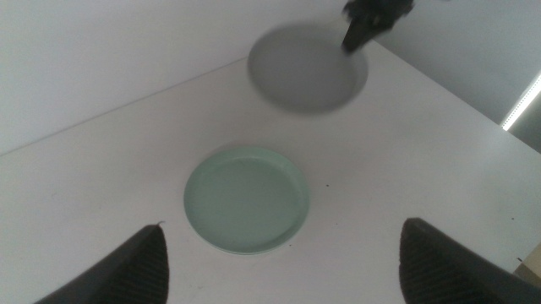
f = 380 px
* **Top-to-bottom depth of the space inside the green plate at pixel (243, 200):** 1.2 cm
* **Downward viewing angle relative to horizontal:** 51°
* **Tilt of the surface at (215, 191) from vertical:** 89°
